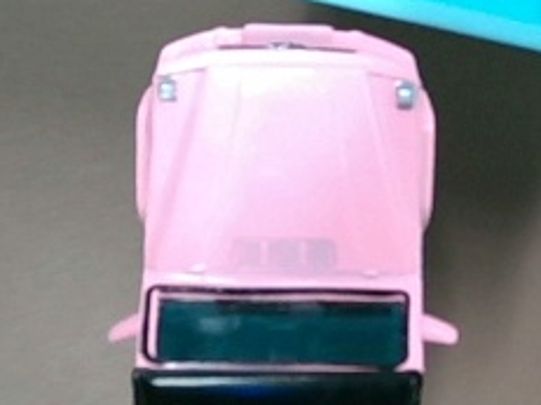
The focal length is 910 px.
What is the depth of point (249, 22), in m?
0.250
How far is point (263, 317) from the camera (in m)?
0.148
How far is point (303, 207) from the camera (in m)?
0.151
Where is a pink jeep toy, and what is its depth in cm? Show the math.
Pixel: (284, 134)
Edge pixels: (283, 365), (286, 25)
Size in pixels = √((286 − 283)² + (365 − 25)²) = 340 px
Actual size ≈ 5.7 cm
Distance from the camera = focal length × actual size / size in pixels = 910 × 5.7 / 340 = 15.3 cm
